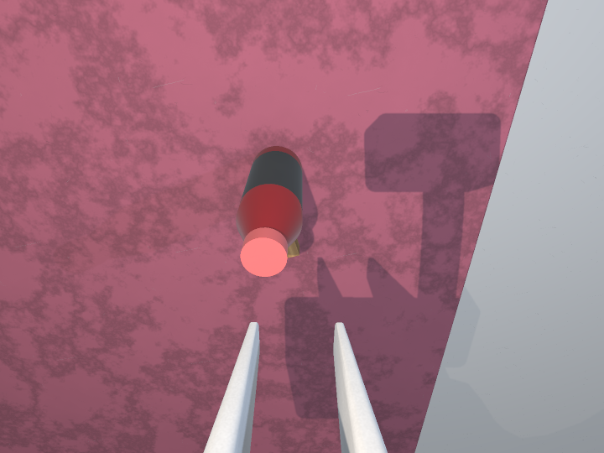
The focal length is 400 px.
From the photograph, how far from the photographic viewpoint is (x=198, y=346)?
0.505m

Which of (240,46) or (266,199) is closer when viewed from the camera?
(266,199)

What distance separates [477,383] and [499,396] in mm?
132

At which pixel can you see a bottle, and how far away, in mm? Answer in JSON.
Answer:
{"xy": [270, 210], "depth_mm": 272}

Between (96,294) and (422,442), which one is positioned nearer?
(96,294)

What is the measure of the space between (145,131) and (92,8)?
0.103m

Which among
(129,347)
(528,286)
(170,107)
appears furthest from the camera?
(528,286)

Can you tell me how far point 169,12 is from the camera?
1.062ft

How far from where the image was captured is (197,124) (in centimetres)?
36.8

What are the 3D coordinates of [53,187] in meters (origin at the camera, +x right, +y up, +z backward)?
(-0.250, 0.039, -0.399)

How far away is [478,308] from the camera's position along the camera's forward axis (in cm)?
143.0

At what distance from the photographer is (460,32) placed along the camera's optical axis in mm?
331

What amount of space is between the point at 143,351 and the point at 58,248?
167mm

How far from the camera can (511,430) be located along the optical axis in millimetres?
1771

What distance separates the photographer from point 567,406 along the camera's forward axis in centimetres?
169.1

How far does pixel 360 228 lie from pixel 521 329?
1354 mm

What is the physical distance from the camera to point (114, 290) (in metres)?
0.462

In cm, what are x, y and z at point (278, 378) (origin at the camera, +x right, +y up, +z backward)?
(-3.1, -20.5, -53.4)
